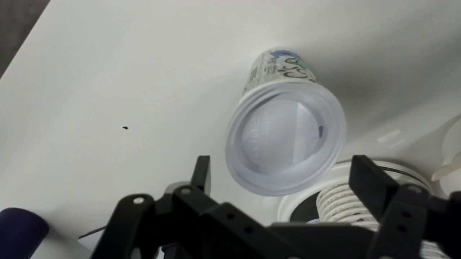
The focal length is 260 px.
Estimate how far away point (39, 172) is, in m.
0.44
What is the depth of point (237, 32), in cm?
28.0
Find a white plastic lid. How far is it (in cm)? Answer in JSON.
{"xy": [287, 130], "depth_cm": 19.9}
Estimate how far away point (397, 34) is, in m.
0.27
